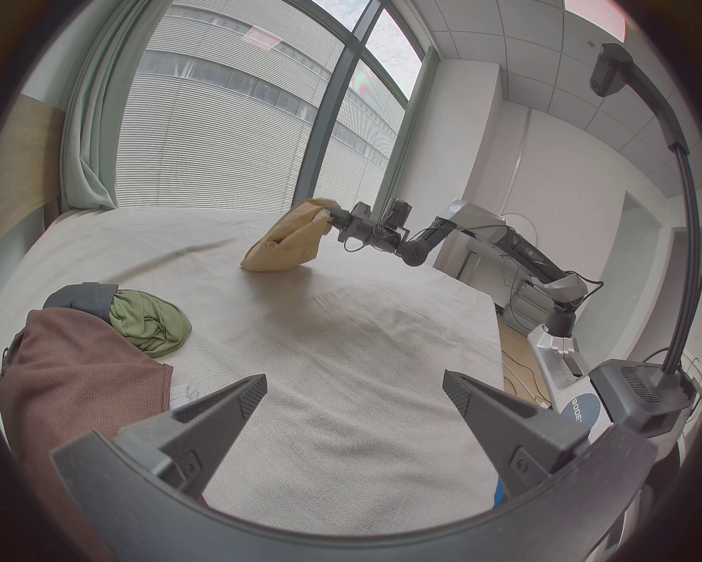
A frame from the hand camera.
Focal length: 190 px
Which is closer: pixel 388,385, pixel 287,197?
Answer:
It looks like pixel 388,385 is nearer.
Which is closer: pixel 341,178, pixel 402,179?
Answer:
It looks like pixel 341,178 is nearer.
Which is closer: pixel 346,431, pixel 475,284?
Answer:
It looks like pixel 346,431 is nearer.
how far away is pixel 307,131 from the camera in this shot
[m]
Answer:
It's roughly 1.22 m from the lens.
